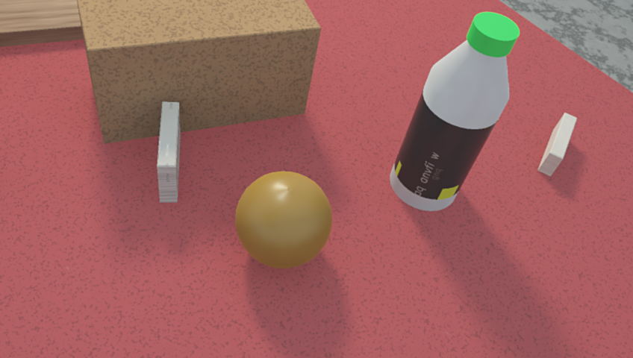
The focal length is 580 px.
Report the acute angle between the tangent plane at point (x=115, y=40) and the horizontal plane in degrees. 0 deg
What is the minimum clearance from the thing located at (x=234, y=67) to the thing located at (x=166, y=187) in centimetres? 0.4 cm
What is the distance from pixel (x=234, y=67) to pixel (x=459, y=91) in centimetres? 17.3 cm
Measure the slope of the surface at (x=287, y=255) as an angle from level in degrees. 80 deg
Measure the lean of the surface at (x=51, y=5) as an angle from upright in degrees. 90 deg
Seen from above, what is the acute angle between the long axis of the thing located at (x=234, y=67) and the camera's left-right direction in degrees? 21 deg
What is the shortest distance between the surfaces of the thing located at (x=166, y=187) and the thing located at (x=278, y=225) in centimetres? 5.1 cm
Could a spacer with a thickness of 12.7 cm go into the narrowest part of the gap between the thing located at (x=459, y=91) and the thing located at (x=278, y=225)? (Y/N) N
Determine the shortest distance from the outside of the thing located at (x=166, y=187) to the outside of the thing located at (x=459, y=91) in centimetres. 17.2 cm
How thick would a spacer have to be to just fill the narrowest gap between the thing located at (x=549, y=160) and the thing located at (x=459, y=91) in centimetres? 8.5 cm
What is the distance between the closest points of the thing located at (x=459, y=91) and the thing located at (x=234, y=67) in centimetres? 9.3 cm
